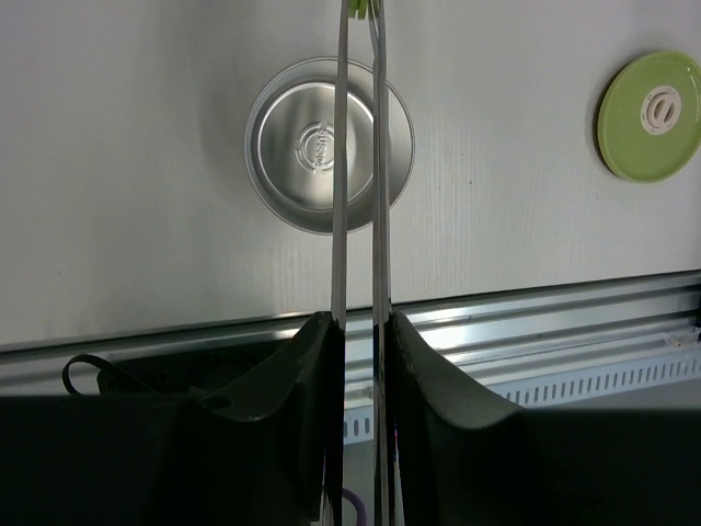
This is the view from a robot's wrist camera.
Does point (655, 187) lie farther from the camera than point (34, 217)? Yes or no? yes
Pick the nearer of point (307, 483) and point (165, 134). point (307, 483)
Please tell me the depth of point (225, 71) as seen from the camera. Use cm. 31.4 cm
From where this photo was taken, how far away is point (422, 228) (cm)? 38.2 cm
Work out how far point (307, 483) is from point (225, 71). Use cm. 31.9 cm
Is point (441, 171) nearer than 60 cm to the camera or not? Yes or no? yes
